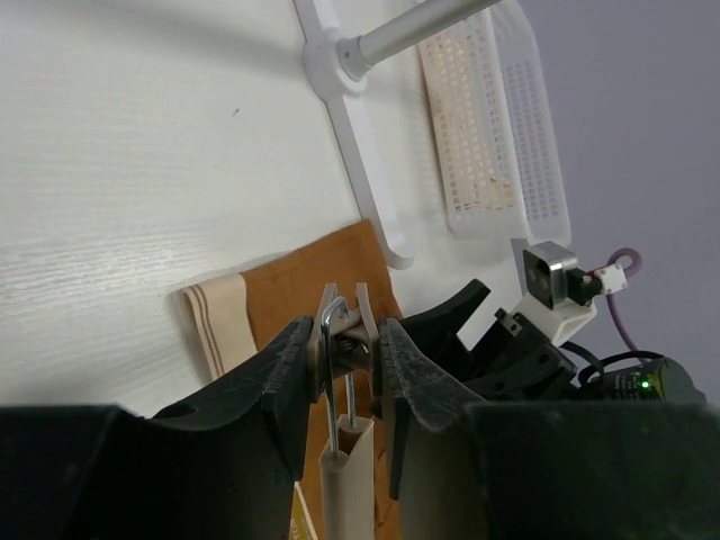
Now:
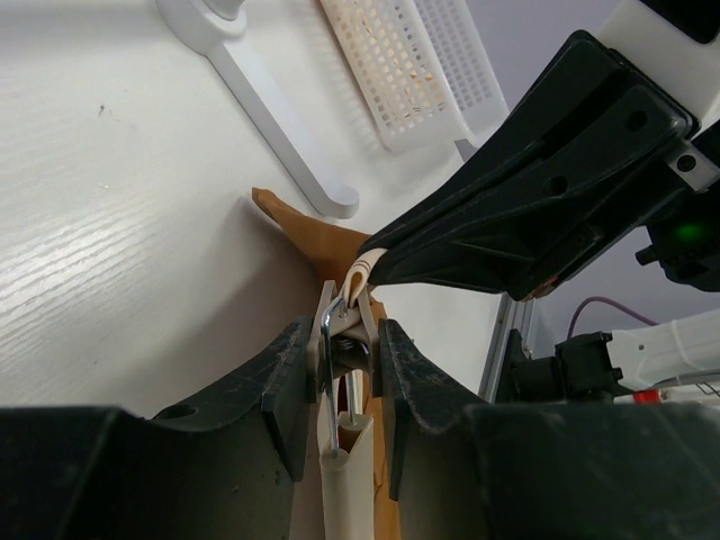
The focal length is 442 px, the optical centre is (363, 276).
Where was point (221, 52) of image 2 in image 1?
[338, 102]
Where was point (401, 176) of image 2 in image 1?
[456, 257]
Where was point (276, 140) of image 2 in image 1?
[359, 184]
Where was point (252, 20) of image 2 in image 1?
[370, 87]
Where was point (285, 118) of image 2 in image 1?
[372, 170]
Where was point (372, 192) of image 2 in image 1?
[426, 261]
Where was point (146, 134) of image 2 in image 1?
[260, 142]
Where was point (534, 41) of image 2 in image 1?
[609, 179]
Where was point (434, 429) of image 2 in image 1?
on the gripper
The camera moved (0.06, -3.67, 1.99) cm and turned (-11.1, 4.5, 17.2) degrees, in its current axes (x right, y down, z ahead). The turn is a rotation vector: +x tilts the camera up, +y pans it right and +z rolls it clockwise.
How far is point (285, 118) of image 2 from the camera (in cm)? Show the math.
Match in image 1: (372, 170)
Lens distortion: small
Without the rotation = (372, 170) rotated by (11.1, -4.5, -17.2) degrees = (290, 82)
Disparity in y = 82 - 118 = -36 px
Pixels from centre = 82 - 276 = -194 px
Depth = (focal length * move down - pixels from centre * move ahead) / disparity = (442 * (-3.67) - (-194) * 1.99) / (-36) = (-1622.14 - (-386.06)) / (-36) = -1236.08 / (-36) = 34.3 cm
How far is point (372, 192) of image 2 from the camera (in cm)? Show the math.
Match in image 1: (426, 261)
Lens distortion: small
Without the rotation = (426, 261) rotated by (11.1, -4.5, -17.2) degrees = (372, 162)
Disparity in y = 162 - 192 = -30 px
Pixels from centre = 162 - 276 = -114 px
Depth = (focal length * move down - pixels from centre * move ahead) / disparity = (442 * (-3.67) - (-114) * 1.99) / (-30) = (-1622.14 - (-226.86)) / (-30) = -1395.28 / (-30) = 46.5 cm
